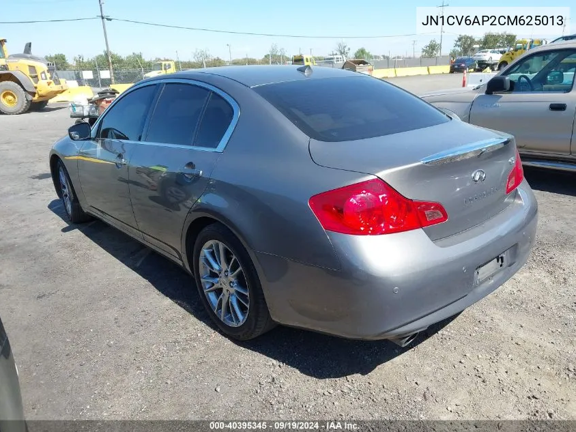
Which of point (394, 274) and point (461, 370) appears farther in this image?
point (461, 370)

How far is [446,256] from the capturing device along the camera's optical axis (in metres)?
2.26

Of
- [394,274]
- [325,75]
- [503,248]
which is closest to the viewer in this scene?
[394,274]

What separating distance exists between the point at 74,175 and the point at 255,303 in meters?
3.07

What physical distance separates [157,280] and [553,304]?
297 centimetres

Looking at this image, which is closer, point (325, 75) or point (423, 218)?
point (423, 218)

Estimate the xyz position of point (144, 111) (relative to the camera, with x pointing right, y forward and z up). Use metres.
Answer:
(-1.14, 3.71, 0.83)

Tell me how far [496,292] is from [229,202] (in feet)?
6.80

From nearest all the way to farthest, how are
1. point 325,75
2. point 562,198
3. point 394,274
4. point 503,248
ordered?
point 394,274 < point 503,248 < point 325,75 < point 562,198

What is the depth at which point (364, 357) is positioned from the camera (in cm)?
274

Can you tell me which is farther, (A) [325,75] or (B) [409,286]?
(A) [325,75]

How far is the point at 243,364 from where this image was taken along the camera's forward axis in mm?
2732

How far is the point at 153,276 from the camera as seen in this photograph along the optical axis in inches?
156

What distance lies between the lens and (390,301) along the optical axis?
2.15 meters

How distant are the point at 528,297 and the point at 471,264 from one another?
1.22 meters

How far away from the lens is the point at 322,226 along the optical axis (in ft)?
7.22

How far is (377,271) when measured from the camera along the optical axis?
2.11 metres

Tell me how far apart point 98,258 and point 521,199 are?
3.61 m

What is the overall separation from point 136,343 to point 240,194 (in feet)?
4.10

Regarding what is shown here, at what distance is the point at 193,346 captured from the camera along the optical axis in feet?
9.62

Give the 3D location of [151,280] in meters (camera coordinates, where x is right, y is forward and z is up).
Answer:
(-1.14, 3.90, -0.54)

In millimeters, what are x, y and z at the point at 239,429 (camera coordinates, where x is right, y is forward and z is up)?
(-237, 2271, -1040)

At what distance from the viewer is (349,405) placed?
238 centimetres
